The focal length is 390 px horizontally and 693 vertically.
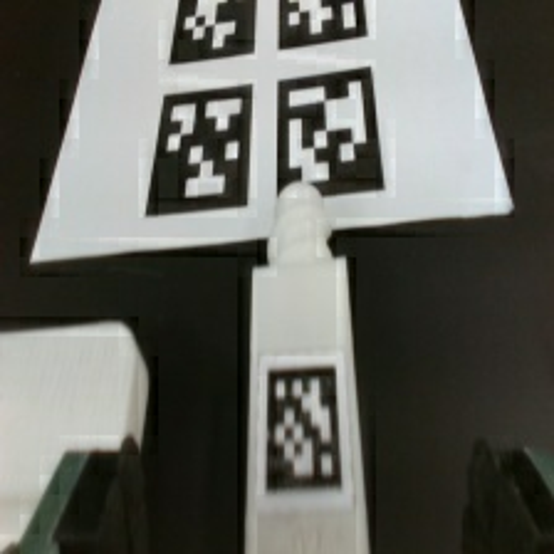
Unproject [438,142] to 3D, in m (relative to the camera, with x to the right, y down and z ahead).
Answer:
(0.072, -0.033, 0.178)

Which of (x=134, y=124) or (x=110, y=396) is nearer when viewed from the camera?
(x=110, y=396)

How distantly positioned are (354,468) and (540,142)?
13.3cm

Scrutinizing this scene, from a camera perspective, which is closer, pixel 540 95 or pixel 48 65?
pixel 540 95

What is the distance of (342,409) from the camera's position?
107 mm

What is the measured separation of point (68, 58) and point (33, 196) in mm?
63

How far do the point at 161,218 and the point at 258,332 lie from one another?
0.270ft

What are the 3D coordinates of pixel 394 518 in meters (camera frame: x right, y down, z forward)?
(0.036, 0.044, 0.123)

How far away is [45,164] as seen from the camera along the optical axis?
20.2 centimetres

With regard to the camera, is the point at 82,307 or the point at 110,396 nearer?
the point at 110,396

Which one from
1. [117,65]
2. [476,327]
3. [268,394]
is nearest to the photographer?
[268,394]

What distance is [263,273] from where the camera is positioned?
0.126 metres

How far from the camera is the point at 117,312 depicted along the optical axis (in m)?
0.164

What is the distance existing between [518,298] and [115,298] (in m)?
0.160

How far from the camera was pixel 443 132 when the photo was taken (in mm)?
180

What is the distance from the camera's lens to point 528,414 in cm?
13.0

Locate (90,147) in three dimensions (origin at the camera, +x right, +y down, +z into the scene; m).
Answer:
(-0.099, -0.036, 0.203)

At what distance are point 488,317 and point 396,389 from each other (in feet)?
0.126

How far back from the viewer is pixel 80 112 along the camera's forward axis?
0.700 feet

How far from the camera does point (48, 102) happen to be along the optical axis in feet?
0.721

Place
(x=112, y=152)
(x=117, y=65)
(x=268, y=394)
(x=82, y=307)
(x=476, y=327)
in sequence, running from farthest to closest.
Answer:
(x=117, y=65)
(x=112, y=152)
(x=82, y=307)
(x=476, y=327)
(x=268, y=394)

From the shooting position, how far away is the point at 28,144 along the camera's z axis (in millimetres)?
209

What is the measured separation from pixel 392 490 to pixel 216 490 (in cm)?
5.8
